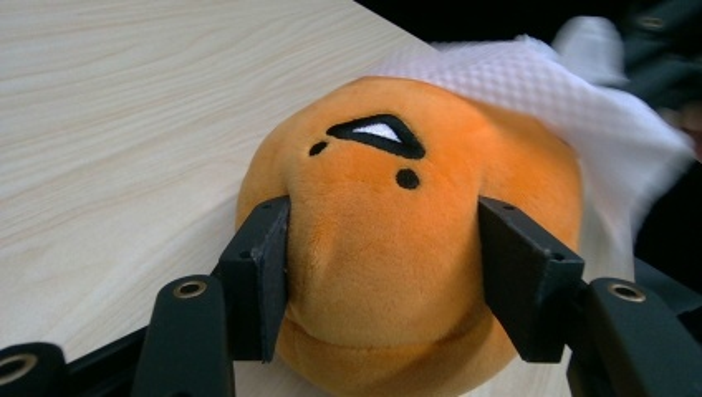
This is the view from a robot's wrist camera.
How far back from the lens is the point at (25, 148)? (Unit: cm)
approx. 16.8 cm
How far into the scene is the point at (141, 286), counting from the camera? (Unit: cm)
approx. 14.3 cm
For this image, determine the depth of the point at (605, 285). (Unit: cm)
approx. 6.6 cm
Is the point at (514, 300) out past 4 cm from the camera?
yes
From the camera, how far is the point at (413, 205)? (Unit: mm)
approx. 88 mm
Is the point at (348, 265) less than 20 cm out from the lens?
yes
